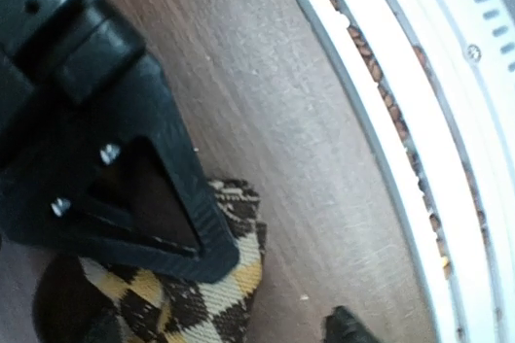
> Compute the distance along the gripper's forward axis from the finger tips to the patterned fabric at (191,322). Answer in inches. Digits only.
0.4
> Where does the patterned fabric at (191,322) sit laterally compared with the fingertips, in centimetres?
1.1 left
